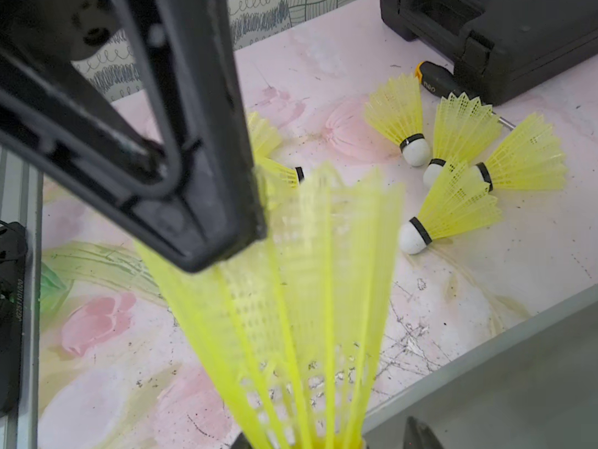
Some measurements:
If every pixel's y were replaced by height minus y, which side would the orange-and-black screwdriver at (432, 77) land on, left or right?
=> Right.
For the orange-and-black screwdriver at (432, 77) to be deleted by the crop, which half of the frame should be trimmed off, right or left?
=> Right.
Is there more horizontal room between the box at (527, 7) and the left edge of the photo than between it and the right edge?
=> Yes.
